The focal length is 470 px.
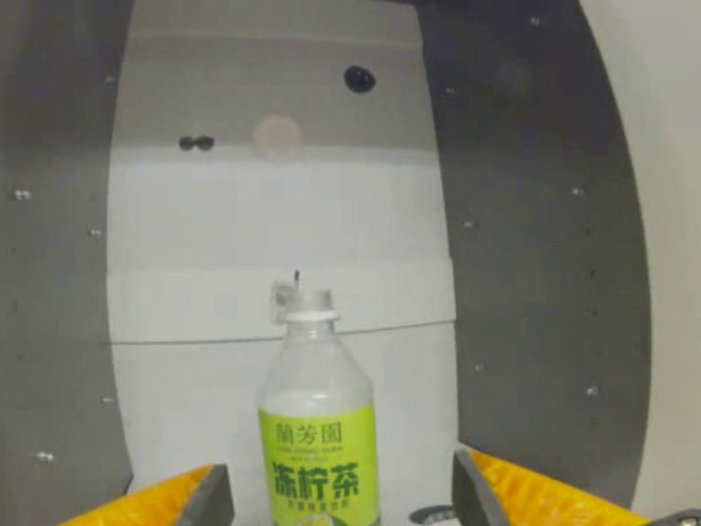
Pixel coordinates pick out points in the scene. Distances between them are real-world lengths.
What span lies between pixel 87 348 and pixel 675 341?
394mm

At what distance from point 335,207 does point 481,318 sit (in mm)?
189

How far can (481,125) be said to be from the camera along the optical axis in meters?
0.40

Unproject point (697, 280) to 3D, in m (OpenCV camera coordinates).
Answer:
(0.179, 0.016, 0.191)

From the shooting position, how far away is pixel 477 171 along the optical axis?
0.42m

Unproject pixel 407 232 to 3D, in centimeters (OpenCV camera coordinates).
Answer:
(5.9, -3.5, 47.6)

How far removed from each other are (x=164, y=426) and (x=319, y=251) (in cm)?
24.8

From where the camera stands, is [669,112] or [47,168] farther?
[47,168]

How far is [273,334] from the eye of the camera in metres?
0.43

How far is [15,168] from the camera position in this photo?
18.7 centimetres

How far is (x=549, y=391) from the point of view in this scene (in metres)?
0.33

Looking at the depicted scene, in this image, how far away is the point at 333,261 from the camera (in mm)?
452

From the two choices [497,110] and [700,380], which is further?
[497,110]

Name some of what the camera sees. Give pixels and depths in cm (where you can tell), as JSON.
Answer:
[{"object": "open cabinet", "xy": [12, 244], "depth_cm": 18.8}, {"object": "clear bottle", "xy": [319, 447]}]

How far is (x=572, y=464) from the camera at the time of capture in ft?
0.96

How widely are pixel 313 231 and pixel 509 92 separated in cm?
23.6

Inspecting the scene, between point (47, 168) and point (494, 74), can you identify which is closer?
point (47, 168)

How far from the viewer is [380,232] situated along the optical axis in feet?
1.54
